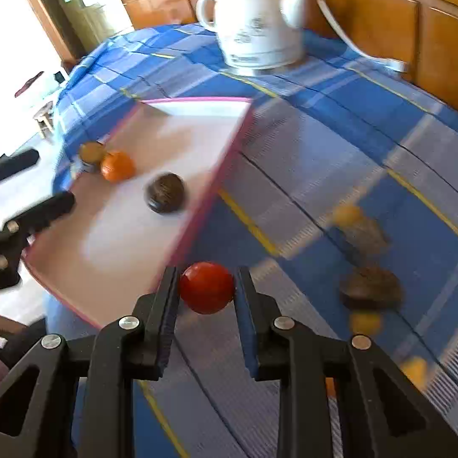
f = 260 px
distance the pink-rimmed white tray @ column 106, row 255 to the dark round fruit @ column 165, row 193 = 4 in
